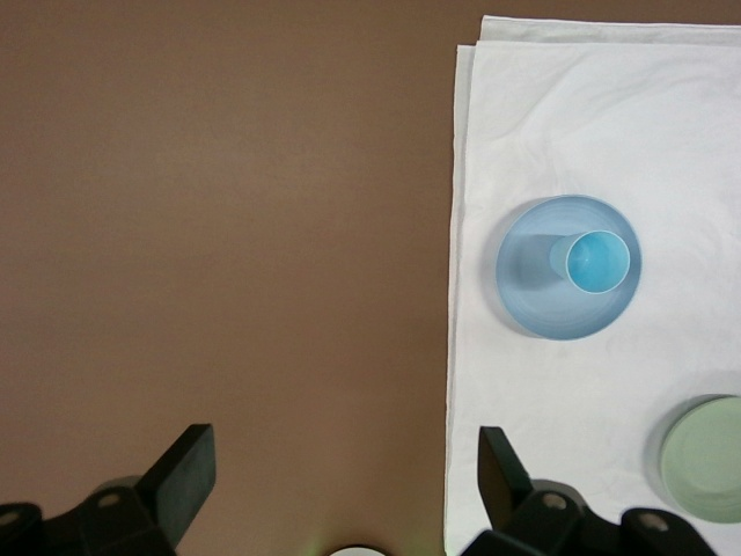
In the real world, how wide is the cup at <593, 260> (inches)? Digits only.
3.8

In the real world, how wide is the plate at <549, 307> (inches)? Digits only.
7.8

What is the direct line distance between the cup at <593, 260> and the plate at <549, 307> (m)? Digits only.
0.086

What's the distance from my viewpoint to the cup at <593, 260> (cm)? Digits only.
58.4

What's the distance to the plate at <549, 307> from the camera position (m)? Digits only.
0.621

